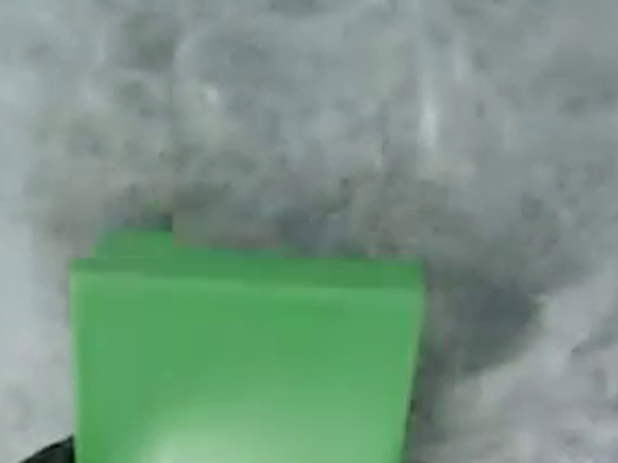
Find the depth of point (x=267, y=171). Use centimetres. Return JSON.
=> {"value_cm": 11.6}
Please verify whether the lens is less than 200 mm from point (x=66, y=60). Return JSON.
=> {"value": true}
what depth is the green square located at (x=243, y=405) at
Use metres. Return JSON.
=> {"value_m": 0.108}
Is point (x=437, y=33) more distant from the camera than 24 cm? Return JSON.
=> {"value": false}
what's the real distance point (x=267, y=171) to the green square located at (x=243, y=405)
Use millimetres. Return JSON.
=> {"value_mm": 27}
